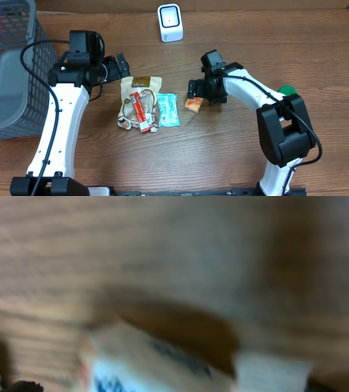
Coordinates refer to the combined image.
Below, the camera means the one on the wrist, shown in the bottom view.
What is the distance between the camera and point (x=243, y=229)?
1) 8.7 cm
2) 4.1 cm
1) 8.7 cm
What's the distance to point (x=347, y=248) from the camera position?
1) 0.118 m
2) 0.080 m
2) 0.080 m
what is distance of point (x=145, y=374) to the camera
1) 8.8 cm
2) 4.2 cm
1) 8.8 cm
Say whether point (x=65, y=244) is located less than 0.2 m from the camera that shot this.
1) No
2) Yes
2) Yes
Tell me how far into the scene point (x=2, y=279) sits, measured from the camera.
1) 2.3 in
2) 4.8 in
2) 4.8 in
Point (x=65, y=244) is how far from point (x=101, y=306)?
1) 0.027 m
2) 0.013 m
1) 0.027 m
